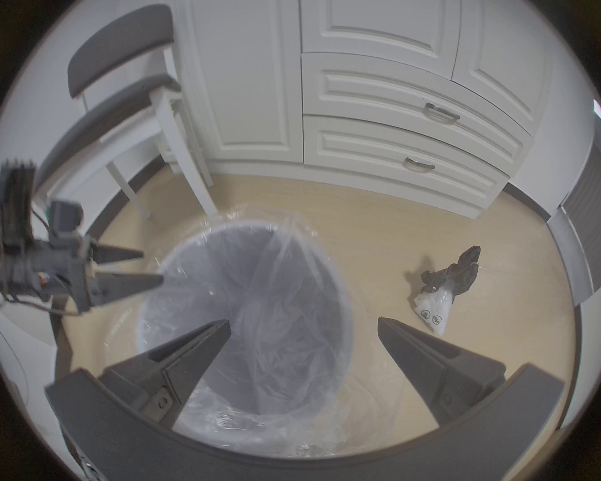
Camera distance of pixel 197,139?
approximately 21.8 inches
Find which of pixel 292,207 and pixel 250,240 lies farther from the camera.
pixel 292,207
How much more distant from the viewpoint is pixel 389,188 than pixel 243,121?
approximately 3.3 inches
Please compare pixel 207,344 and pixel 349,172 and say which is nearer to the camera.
pixel 207,344
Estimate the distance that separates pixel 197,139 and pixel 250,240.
approximately 26.5 inches
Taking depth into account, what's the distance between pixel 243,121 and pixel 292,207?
approximately 14.0 inches
